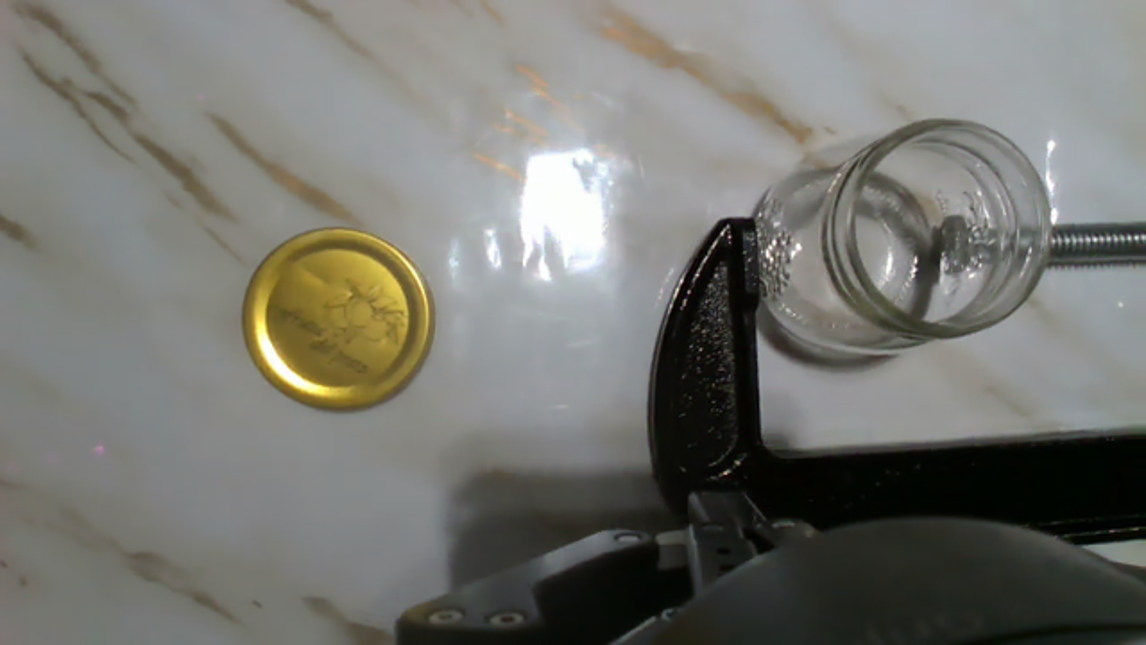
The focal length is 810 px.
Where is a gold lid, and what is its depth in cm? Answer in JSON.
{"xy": [341, 305], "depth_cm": 31.6}
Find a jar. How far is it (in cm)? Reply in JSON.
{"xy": [905, 221], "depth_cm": 34.1}
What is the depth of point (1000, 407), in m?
0.35
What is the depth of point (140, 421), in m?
0.32
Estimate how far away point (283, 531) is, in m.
0.32
